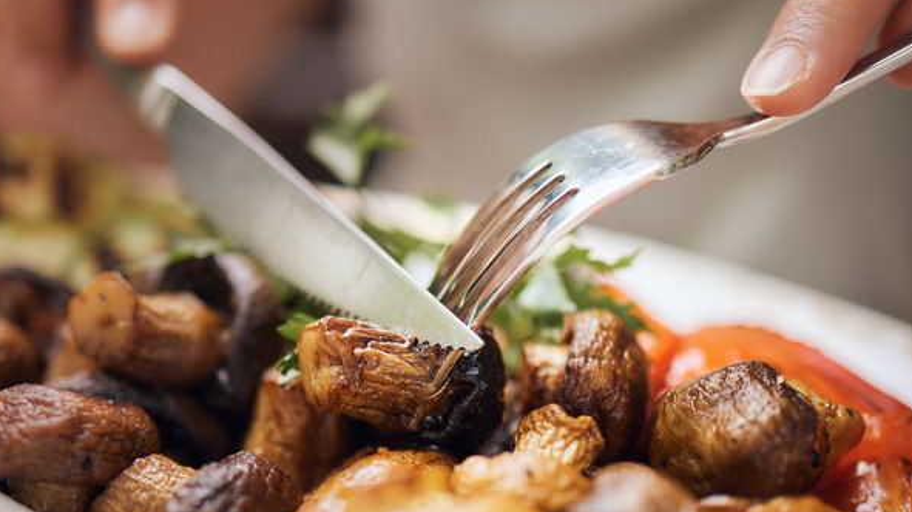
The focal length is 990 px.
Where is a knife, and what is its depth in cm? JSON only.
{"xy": [283, 213], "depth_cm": 20.7}
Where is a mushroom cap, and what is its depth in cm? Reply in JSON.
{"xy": [56, 437], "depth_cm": 16.4}
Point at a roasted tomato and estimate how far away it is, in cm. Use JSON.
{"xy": [767, 350], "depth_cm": 22.2}
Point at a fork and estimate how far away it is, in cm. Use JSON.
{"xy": [621, 175], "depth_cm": 17.8}
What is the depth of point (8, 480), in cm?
17.0
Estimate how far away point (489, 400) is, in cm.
17.3
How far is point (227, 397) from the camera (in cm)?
19.5
